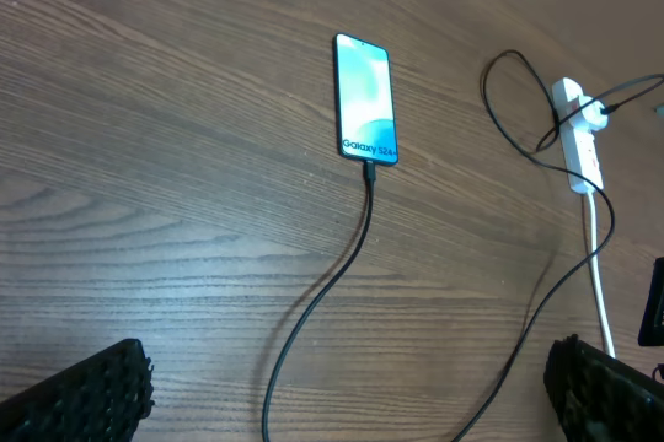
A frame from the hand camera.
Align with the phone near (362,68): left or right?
right
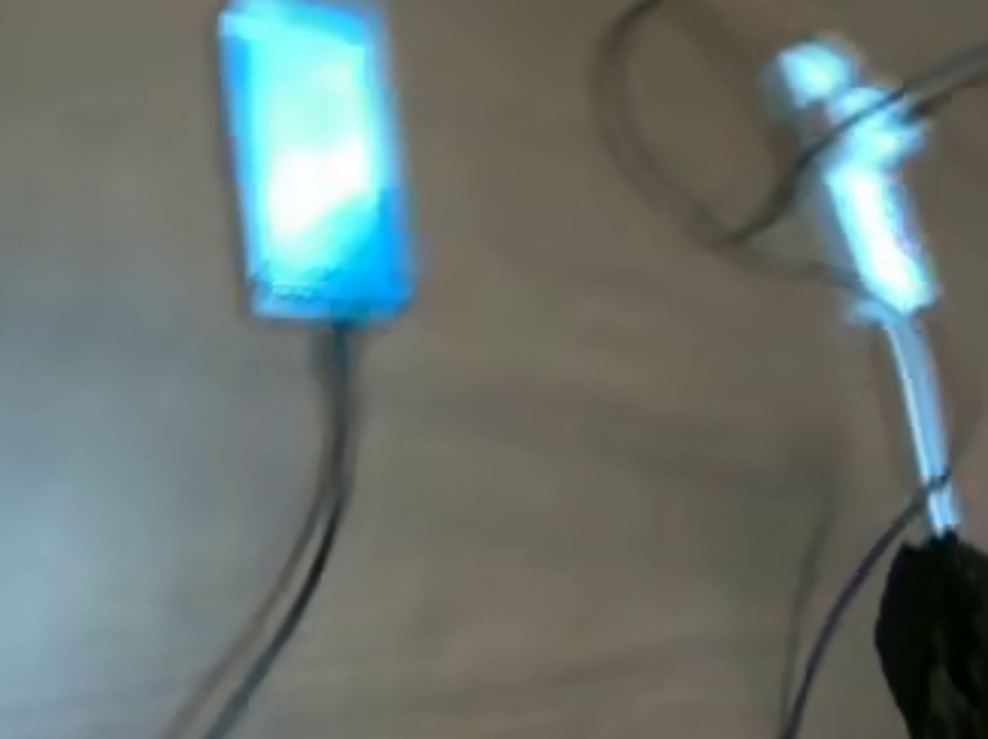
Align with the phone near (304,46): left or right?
left
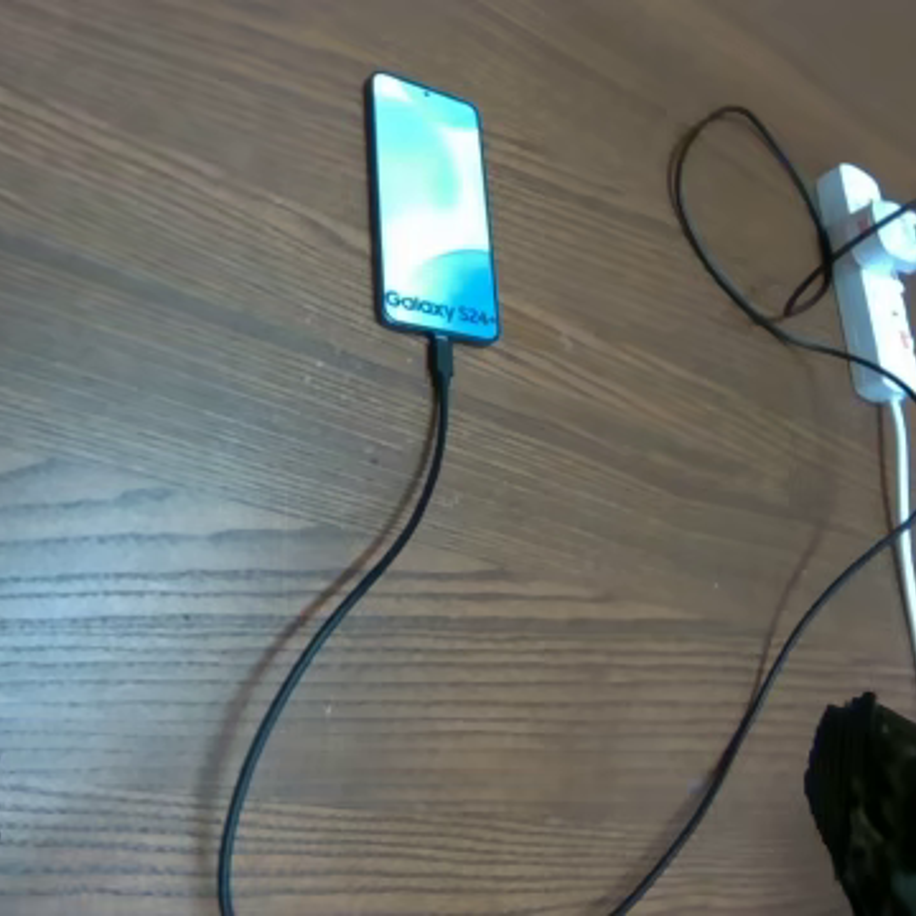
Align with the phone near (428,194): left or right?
right
